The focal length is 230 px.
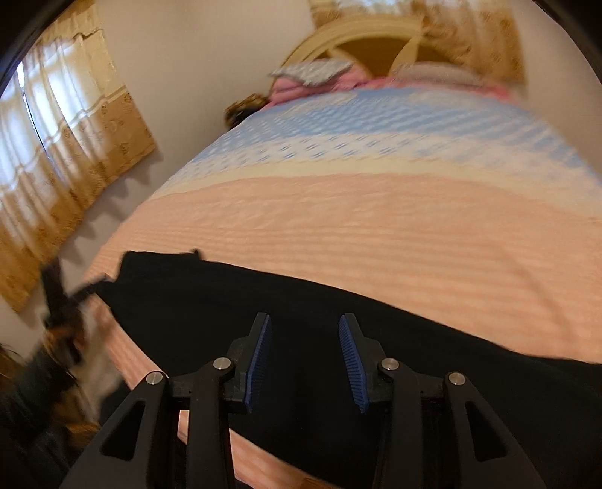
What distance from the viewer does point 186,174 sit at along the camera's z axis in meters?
0.71

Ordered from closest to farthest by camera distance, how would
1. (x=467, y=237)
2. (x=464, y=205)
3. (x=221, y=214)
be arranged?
(x=467, y=237), (x=464, y=205), (x=221, y=214)

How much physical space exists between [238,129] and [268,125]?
264mm

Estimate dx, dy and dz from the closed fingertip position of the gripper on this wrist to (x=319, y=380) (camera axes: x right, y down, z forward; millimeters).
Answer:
(10, 51, 22)

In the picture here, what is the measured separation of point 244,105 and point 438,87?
4.522 ft

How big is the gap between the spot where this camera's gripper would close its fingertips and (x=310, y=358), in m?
0.05

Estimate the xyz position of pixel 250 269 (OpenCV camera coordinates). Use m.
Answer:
(-0.062, 0.012, 0.261)

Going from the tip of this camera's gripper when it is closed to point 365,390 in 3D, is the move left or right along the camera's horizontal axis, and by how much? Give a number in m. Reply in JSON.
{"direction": "right", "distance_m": 0.019}

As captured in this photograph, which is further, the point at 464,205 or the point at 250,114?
the point at 250,114

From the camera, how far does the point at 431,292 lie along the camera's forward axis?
0.17 m

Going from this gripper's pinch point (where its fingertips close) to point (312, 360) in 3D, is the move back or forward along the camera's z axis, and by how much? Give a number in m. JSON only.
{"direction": "forward", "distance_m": 0.033}

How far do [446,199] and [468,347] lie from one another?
18.2cm

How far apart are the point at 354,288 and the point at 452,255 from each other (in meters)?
0.10

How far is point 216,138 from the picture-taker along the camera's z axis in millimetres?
1788

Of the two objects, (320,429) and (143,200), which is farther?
(143,200)

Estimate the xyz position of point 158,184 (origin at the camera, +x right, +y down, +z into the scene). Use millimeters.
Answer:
(-1093, -563, 1425)

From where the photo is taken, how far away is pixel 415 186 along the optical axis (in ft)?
0.91

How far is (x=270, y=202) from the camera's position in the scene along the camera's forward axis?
37.0 centimetres

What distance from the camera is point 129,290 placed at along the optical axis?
326 mm

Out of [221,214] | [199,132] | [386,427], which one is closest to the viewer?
[386,427]

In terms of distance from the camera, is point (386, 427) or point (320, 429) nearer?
point (386, 427)

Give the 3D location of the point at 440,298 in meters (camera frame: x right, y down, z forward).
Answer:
(0.109, 0.032, 0.161)

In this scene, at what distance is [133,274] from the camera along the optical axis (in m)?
0.36

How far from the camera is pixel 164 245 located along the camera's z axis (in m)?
0.40

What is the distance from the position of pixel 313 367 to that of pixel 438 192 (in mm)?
254

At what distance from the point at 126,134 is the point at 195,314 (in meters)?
1.61

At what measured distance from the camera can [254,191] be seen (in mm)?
420
